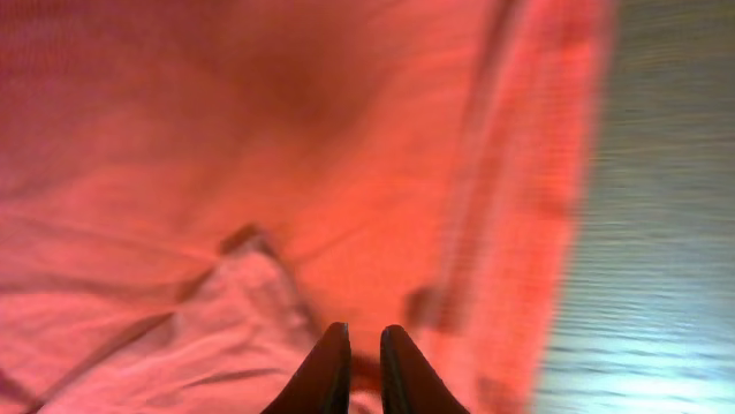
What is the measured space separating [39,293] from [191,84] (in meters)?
0.177

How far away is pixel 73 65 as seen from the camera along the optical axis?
20.7 cm

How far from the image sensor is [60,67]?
0.209 m

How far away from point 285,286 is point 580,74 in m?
0.162

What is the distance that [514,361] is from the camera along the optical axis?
167mm

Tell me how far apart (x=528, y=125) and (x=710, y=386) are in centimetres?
12.6

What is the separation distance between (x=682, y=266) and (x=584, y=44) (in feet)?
0.310

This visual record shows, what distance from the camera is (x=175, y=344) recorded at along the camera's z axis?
0.215m

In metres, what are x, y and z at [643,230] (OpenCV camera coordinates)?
(0.109, 0.009, 0.147)

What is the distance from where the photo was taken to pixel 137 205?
0.208 metres

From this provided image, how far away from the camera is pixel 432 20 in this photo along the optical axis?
0.156 metres

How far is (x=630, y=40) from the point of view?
0.458ft

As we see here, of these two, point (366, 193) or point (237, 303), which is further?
point (237, 303)

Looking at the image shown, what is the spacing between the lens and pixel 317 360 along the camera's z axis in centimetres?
7.1

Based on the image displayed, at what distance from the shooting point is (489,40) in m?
0.152

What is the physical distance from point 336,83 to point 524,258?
0.371 ft

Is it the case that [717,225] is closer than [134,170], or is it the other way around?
[717,225]

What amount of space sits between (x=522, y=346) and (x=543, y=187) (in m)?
0.071

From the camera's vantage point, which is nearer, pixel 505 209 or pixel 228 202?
pixel 505 209

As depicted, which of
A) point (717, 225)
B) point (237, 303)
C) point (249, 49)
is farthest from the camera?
point (237, 303)

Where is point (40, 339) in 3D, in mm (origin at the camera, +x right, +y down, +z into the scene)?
(-216, 88, 243)

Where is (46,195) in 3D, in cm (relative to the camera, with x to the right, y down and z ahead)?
(-19.7, -0.7, 22.6)

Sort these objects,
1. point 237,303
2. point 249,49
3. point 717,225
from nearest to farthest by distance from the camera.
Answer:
point 717,225
point 249,49
point 237,303
